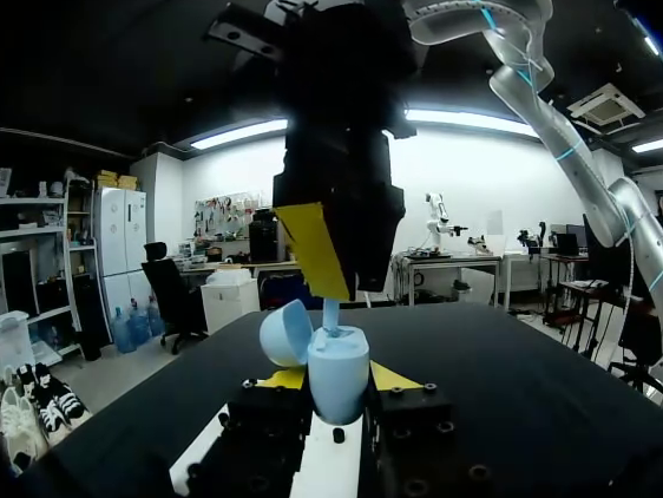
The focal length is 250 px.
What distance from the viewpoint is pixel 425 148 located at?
2954 mm

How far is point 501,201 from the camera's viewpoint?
109.29 inches

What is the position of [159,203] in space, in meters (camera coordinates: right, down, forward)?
(-2.508, -0.716, 2.978)

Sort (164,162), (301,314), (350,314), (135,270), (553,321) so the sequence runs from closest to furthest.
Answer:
(301,314) → (350,314) → (553,321) → (135,270) → (164,162)

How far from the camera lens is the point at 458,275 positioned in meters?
2.903

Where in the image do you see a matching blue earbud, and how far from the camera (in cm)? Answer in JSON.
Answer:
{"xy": [333, 316], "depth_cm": 11.0}

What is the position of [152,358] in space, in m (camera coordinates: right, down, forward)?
(-1.784, 1.018, 1.808)

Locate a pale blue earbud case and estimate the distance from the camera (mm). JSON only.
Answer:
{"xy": [337, 375], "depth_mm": 85}

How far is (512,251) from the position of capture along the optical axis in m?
2.343

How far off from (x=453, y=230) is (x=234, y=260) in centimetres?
269.8

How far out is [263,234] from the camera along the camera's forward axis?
8.902ft

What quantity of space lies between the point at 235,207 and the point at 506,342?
136.26 inches

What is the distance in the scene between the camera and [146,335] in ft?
7.161

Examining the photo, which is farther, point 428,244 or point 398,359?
point 428,244

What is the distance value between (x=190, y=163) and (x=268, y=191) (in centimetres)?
162.1

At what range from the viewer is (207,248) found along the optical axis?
3.291 m

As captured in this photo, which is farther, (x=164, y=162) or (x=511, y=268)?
(x=164, y=162)

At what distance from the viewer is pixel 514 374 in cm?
23.7

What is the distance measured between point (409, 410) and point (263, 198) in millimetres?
3372
